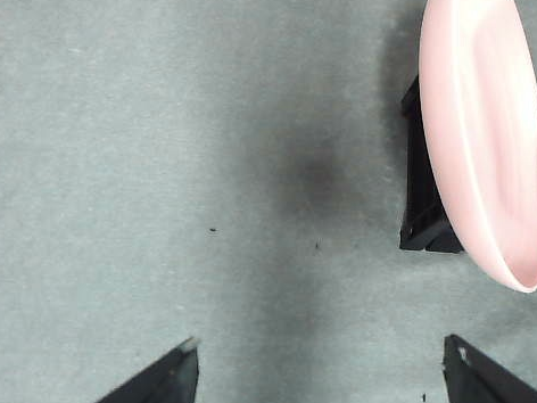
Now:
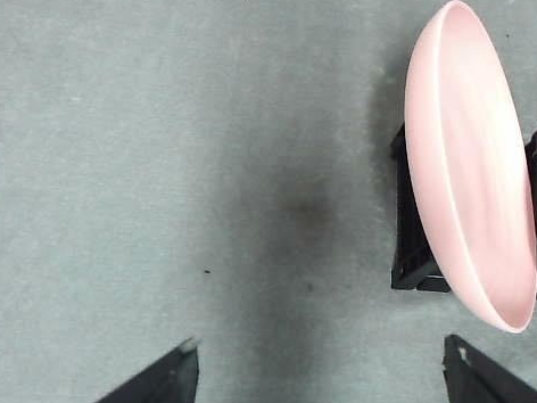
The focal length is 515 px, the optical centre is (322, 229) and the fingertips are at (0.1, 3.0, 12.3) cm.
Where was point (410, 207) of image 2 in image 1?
[420, 167]
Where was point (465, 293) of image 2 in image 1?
[478, 250]
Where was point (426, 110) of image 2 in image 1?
[442, 65]
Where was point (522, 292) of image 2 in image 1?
[534, 253]
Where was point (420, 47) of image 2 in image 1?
out of view
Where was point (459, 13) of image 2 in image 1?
out of view
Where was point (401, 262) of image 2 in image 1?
[410, 222]
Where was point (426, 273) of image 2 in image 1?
[435, 234]
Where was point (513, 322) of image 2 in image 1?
[524, 283]
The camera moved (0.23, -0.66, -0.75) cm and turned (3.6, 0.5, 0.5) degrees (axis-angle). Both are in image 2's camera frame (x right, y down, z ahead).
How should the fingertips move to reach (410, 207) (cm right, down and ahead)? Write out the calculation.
Match in image 1: (420, 167)
Lens distortion: small
Without the rotation = (420, 167) rotated by (-3.6, -0.5, -0.5) degrees = (414, 199)
Disparity in y = 199 - 207 = -8 px, too small to triangulate
Depth ~ 37.2 cm
Right of the camera = (x - centre x) * depth / focal length = (410 - 322) * 37.2 / 515 = 6.4 cm
Down from the camera = (y - centre y) * depth / focal length = (207 - 229) * 37.2 / 515 = -1.6 cm
From the fingertips = (right, down, depth) - fingertips = (6.4, -1.6, 37.2) - (0.1, 3.0, 12.3) = (6.3, -4.6, 24.9) cm
Is that point where the fingertips would close? no
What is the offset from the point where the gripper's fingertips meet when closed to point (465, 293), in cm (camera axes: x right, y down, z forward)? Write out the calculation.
Match in image 1: (478, 250)
Lens distortion: small
Without the rotation = (478, 250) rotated by (-3.6, -0.5, -0.5) degrees = (474, 281)
Disparity in y = 281 - 293 = -12 px
Pixels from centre = 281 - 229 = 52 px
Depth = (focal length * move down - pixels from centre * move ahead) / disparity = (515 * (-0.66) - 52 * (-0.75)) / (-12) = (-339.9 - (-39)) / (-12) = -300.9 / (-12) = 25.1 cm
Right of the camera = (x - centre x) * depth / focal length = (465 - 322) * 25.1 / 515 = 7.0 cm
Down from the camera = (y - centre y) * depth / focal length = (293 - 229) * 25.1 / 515 = 3.1 cm
From the fingertips = (right, down, depth) - fingertips = (7.0, 3.1, 25.1) - (0.1, 3.0, 12.3) = (6.9, 0.1, 12.8) cm
Is that point where the fingertips would close? no
